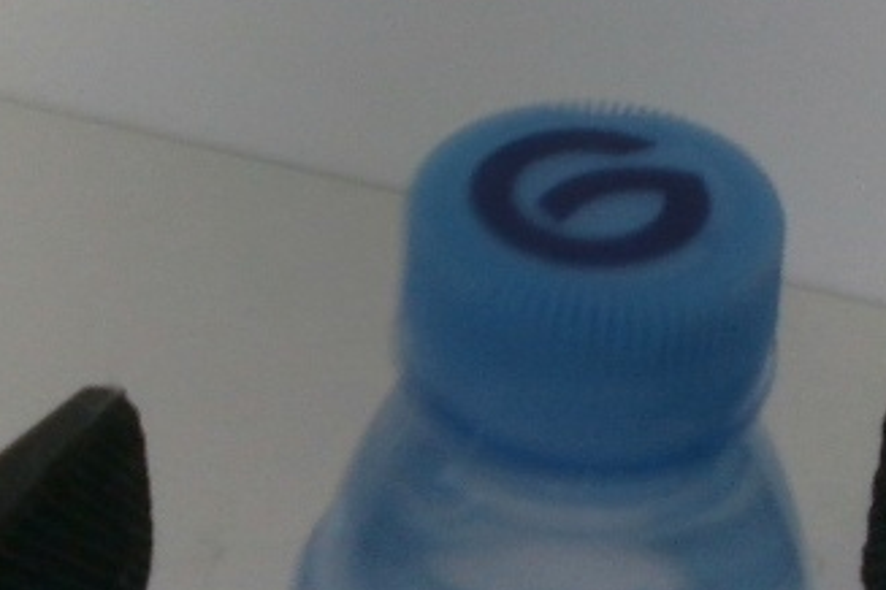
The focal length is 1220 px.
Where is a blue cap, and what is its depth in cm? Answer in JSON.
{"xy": [594, 234], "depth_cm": 33.8}
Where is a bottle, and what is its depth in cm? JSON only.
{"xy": [564, 499], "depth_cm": 27.4}
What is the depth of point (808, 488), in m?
0.278
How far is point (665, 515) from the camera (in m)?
0.270
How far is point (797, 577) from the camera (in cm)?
25.9
